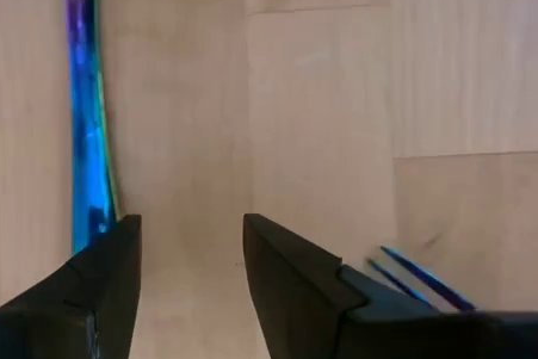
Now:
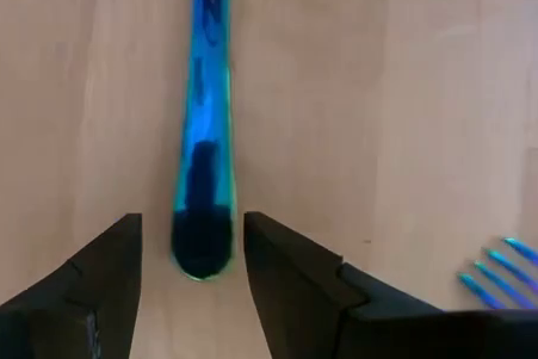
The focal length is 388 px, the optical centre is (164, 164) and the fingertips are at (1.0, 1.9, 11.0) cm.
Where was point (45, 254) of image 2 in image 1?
out of view
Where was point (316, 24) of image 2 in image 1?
[184, 68]
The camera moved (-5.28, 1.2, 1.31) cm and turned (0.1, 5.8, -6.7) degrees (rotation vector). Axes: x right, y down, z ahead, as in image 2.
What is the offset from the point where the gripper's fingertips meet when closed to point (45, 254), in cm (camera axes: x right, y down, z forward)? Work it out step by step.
In image 1: out of view, so can't triangulate
Depth by eye ≈ 12.8 cm
Right of the camera = (x - centre x) × depth / focal length = (45 - 164) × 12.8 / 388 = -3.9 cm
Down from the camera = (y - centre y) × depth / focal length = (254 - 164) × 12.8 / 388 = 3.0 cm
From the fingertips = (right, down, depth) - fingertips = (-3.9, 3.0, 12.8) - (1.0, 1.9, 11.0) = (-4.9, 1.1, 1.8) cm
Is that point where the fingertips would close? maybe
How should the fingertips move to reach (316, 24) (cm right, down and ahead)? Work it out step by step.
In image 1: (184, 68)
Lens distortion: small
With the camera's turn undone = (184, 68) rotated by (-0.1, -5.8, 6.7) degrees = (156, 70)
Parallax in x = 156 - 316 = -160 px
Pixels from centre = 156 - 164 = -8 px
Depth = (focal length × move right - pixels from centre × move ahead) / parallax = (388 × (-5.28) - (-8) × 1.31) / (-160) = (-2048.64 - (-10.48)) / (-160) = -2038.16 / (-160) = 12.7 cm
Right of the camera = (x - centre x) × depth / focal length = (316 - 164) × 12.7 / 388 = 5.0 cm
Down from the camera = (y - centre y) × depth / focal length = (24 - 164) × 12.7 / 388 = -4.6 cm
From the fingertips = (right, down, depth) - fingertips = (5.0, -4.6, 12.7) - (1.0, 1.9, 11.0) = (4.0, -6.5, 1.7) cm
Is that point where the fingertips would close? no
